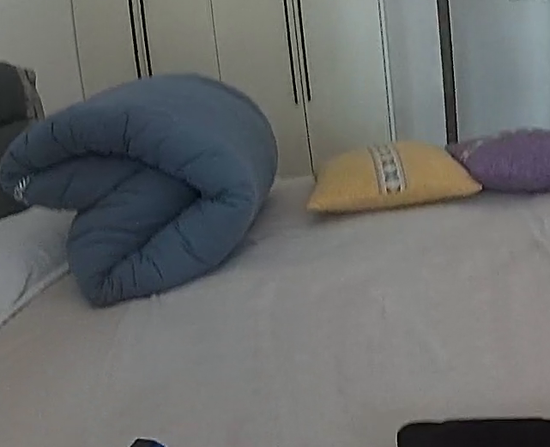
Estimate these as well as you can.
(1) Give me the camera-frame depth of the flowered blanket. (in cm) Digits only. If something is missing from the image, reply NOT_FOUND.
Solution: NOT_FOUND
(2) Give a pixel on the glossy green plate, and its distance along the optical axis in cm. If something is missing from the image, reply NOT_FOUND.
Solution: NOT_FOUND
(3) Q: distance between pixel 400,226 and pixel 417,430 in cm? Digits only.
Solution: 65.1
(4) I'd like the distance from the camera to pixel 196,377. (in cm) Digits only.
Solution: 73.5
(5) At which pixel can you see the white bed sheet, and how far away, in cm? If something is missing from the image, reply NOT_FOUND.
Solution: 348,365, 69.7cm
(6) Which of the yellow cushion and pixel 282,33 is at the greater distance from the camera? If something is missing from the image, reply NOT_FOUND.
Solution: pixel 282,33
